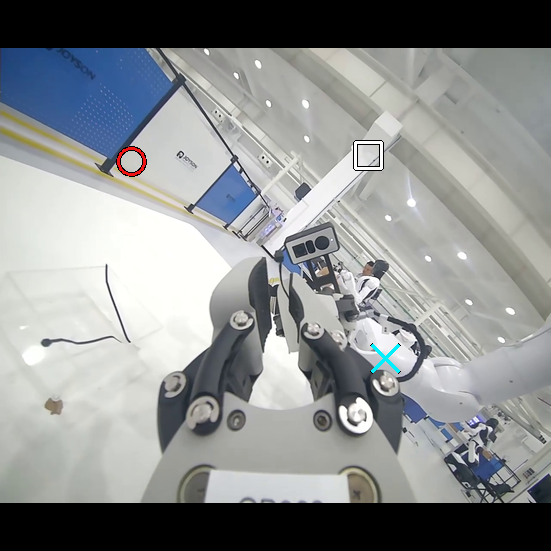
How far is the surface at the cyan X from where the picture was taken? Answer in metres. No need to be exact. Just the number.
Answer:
0.3
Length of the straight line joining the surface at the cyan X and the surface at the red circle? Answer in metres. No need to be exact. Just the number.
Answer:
2.8
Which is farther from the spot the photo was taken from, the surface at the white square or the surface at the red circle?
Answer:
surface at the white square
